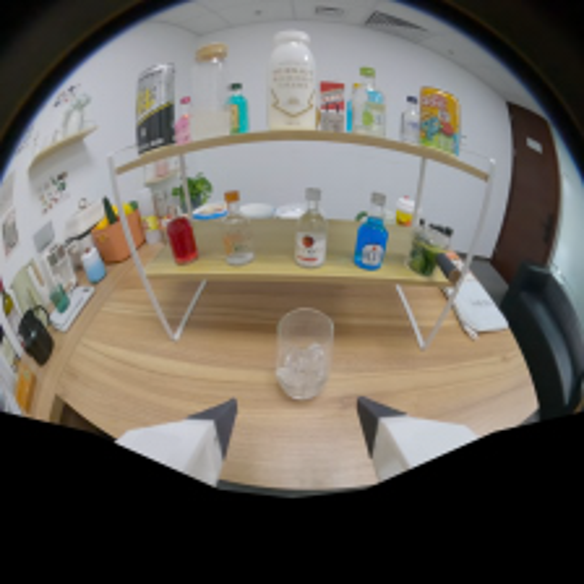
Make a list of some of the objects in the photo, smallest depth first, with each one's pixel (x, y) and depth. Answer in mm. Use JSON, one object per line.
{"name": "blue liquid bottle", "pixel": [238, 105], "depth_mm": 243}
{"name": "clear liquor bottle", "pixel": [311, 228], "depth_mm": 255}
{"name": "blue liquid bottle", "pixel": [371, 238], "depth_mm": 260}
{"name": "clear liquor bottle", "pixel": [238, 235], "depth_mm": 270}
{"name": "red liquid bottle", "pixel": [181, 238], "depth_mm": 280}
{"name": "clear glass with ice", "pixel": [306, 337], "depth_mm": 301}
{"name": "two-tier wooden shelf", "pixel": [275, 238], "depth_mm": 363}
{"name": "green potted plant", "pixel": [199, 189], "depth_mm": 1264}

